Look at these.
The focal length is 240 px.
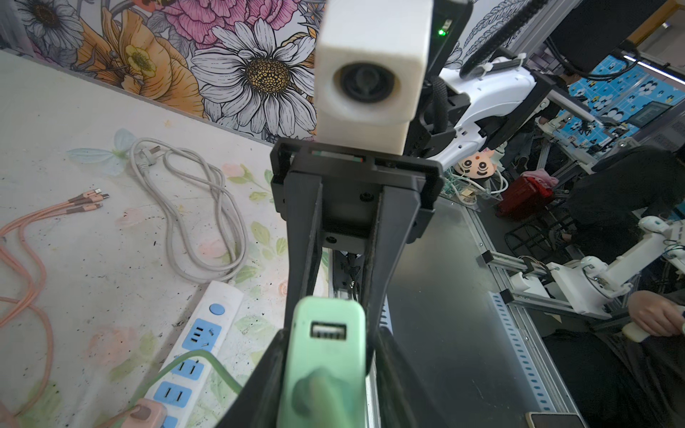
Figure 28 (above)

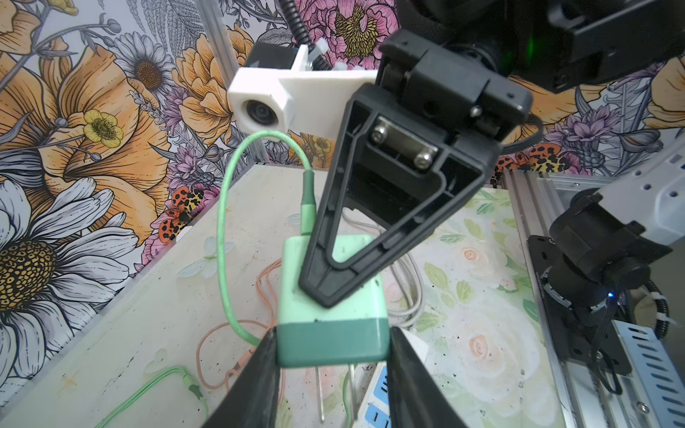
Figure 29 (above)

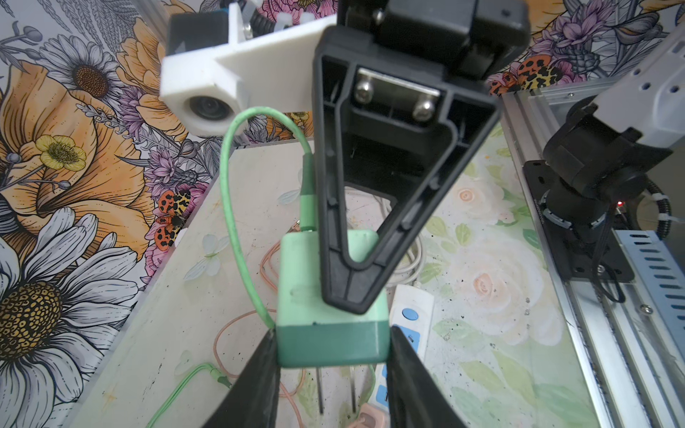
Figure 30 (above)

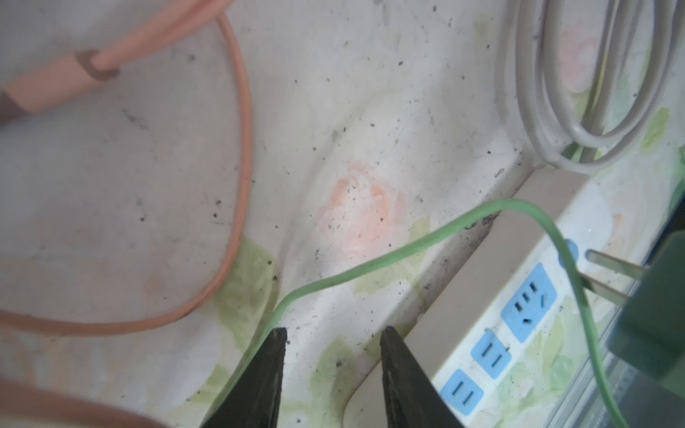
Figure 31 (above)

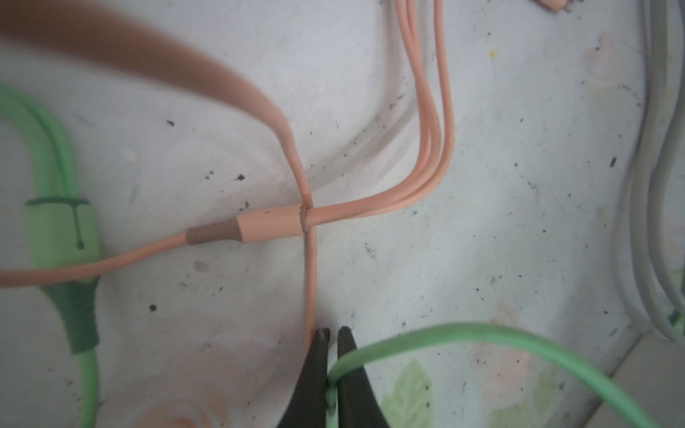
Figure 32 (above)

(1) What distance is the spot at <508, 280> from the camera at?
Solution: Roughly 12.7 cm from the viewpoint.
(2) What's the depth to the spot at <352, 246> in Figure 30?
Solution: Looks like 8.7 cm.
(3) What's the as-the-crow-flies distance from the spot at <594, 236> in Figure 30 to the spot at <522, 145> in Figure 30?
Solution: Just about 19.8 cm.
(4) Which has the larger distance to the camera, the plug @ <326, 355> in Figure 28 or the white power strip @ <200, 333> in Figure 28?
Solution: The white power strip, it's more distant.
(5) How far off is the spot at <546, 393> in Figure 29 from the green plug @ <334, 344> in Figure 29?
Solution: Around 36.7 cm.
